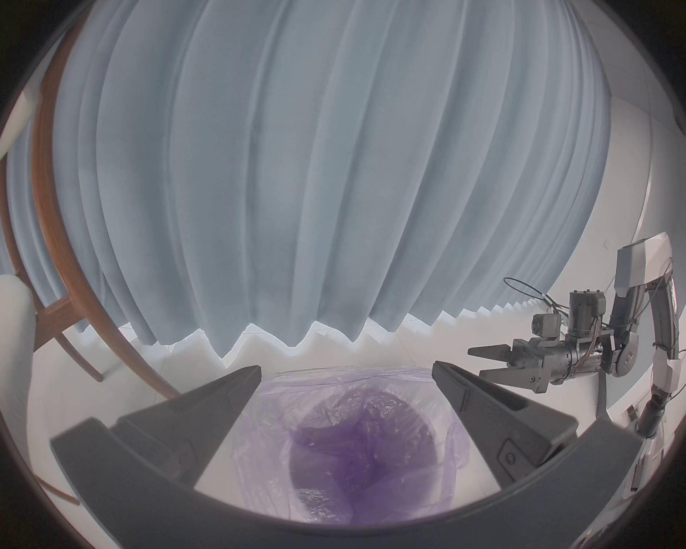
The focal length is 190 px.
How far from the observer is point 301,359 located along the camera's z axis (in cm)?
51.9

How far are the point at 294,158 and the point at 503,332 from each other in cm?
127.3

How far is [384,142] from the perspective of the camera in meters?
0.31

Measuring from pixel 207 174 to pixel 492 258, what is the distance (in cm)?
92.0

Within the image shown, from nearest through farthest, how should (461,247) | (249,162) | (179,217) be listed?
(179,217) → (249,162) → (461,247)

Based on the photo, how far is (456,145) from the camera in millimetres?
335

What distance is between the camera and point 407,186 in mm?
326

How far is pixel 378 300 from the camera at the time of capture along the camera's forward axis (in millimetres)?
605

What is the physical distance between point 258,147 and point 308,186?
0.12 m

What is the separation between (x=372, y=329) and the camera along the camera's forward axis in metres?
0.66

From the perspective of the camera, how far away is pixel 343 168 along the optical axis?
1.116 feet

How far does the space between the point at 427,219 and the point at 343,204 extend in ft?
0.72

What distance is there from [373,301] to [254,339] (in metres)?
0.38

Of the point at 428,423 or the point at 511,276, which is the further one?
the point at 511,276

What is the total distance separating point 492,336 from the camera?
791 mm

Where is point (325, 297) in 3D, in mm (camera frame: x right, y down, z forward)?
(-50, 64, 524)

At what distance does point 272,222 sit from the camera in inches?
12.69

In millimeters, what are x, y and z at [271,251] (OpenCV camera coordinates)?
(-141, -47, 352)

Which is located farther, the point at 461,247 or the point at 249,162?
the point at 461,247

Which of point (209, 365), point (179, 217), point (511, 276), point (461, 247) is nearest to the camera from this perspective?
point (179, 217)

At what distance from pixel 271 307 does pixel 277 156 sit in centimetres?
32.9

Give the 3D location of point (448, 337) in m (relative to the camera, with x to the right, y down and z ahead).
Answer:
(0.469, 0.277, 0.731)

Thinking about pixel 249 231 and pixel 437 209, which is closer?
pixel 249 231
